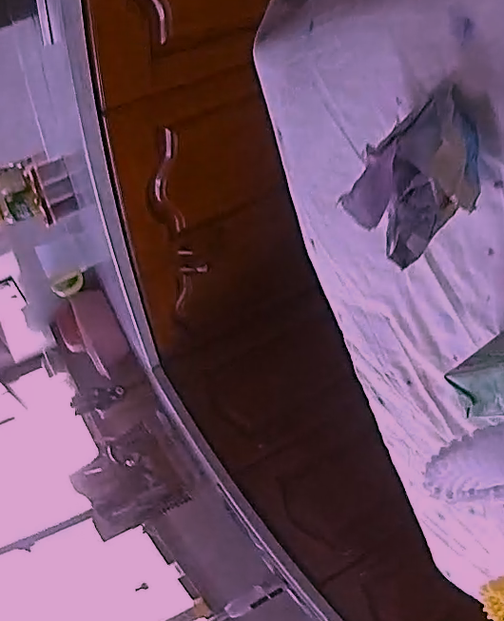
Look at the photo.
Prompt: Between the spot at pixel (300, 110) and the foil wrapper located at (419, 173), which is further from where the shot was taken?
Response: the spot at pixel (300, 110)

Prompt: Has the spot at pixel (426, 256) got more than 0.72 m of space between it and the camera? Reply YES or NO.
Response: NO

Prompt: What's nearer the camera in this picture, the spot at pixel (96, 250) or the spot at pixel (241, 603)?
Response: the spot at pixel (96, 250)

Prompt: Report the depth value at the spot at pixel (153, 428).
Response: 1.849 m

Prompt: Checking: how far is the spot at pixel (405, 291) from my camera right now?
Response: 0.401 m

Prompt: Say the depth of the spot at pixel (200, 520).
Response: 1.803 m

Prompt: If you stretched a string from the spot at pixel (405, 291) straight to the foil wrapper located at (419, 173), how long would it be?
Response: 0.154 m

